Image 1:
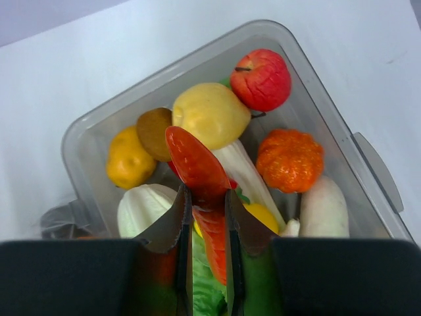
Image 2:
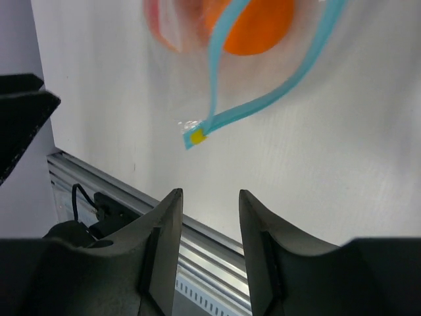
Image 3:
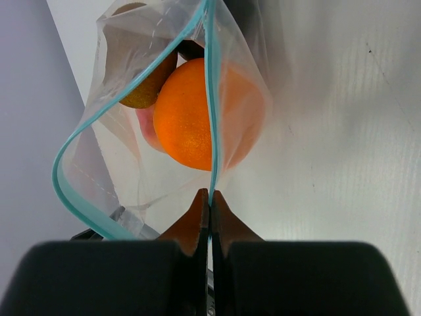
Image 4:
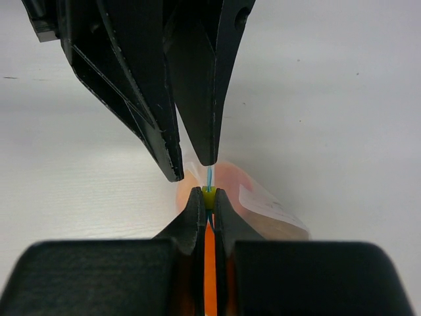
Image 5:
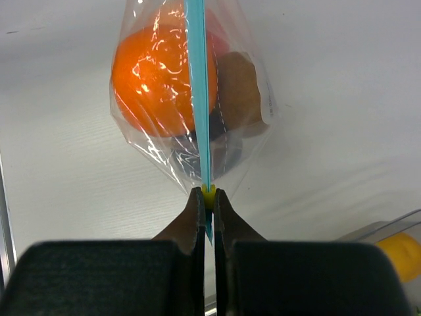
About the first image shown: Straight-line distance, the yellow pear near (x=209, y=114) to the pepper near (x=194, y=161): 5.4 inches.
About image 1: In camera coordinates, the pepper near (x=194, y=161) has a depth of 5.2 inches.
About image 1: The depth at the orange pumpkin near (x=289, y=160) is 11.5 inches.
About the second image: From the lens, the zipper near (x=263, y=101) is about 10.7 inches away.
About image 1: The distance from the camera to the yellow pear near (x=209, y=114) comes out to 10.3 inches.
